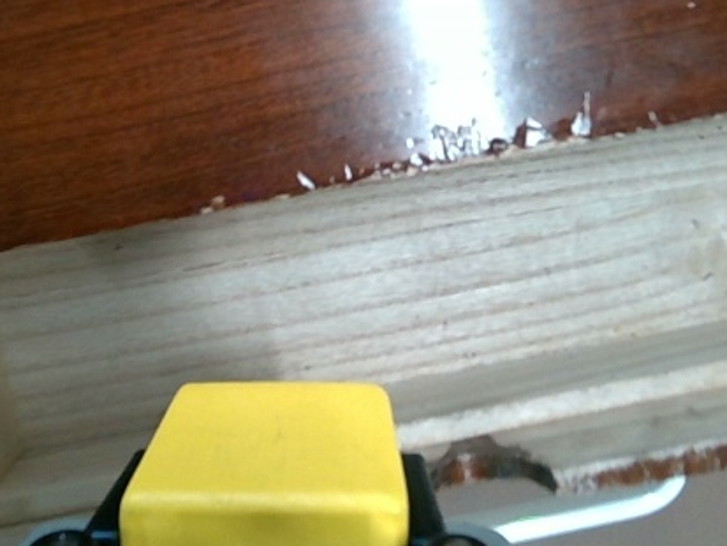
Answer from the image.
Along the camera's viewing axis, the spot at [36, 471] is 9.1 in out.
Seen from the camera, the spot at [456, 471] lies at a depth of 8.7 in.
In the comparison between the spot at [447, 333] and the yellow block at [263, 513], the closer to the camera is the yellow block at [263, 513].
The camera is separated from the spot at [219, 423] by 5.6 in.
